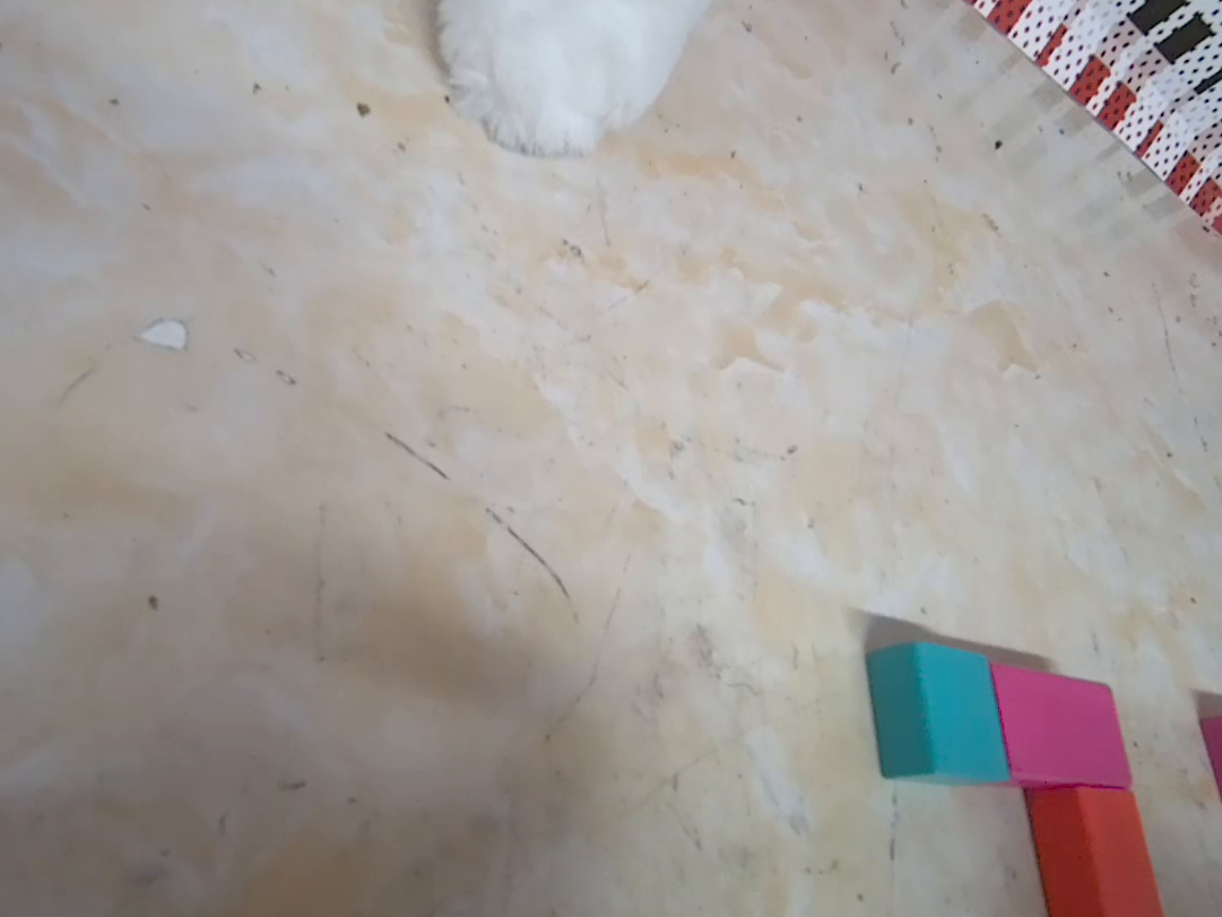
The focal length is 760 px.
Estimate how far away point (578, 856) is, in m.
0.143
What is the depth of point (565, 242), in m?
0.187
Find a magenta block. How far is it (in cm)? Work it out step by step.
Pixel: (1056, 714)
Opposite edges: (1060, 786), (1062, 676)
Span in pixels = sqrt((1062 - 1060)^2 + (786 - 676)^2) = 110 px
True span: about 3.0 cm
Distance from the camera = focal length * true span / span in pixels = 760 * 3.0 / 110 = 20.7 cm
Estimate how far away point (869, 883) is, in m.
0.177
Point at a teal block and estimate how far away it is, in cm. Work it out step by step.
Pixel: (935, 704)
Opposite edges: (875, 725), (997, 706)
Span in pixels = sqrt((997 - 875)^2 + (725 - 706)^2) = 123 px
True span: about 3.2 cm
Distance from the camera = focal length * true span / span in pixels = 760 * 3.2 / 123 = 19.8 cm
